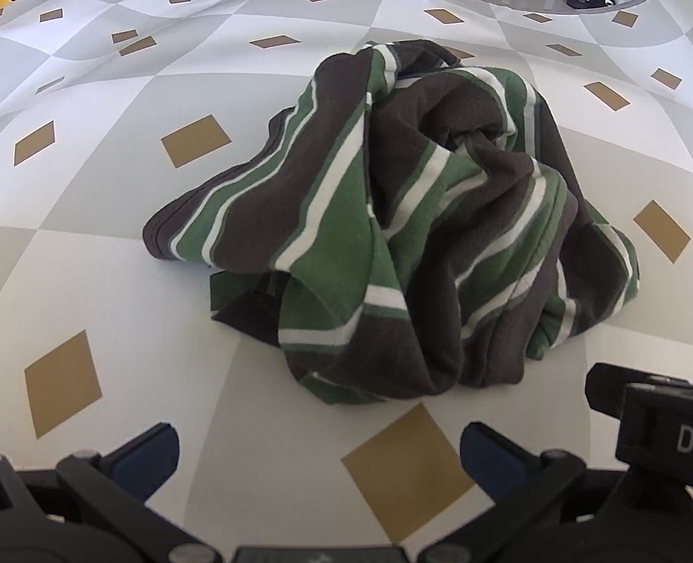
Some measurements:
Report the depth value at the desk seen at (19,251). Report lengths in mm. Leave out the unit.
232
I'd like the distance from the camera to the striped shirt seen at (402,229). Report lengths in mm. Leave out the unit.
155
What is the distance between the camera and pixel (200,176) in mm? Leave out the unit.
266
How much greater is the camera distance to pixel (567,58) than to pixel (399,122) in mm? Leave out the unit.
318
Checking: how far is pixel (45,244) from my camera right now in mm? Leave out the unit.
235
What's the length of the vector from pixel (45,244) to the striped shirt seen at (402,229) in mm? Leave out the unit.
232
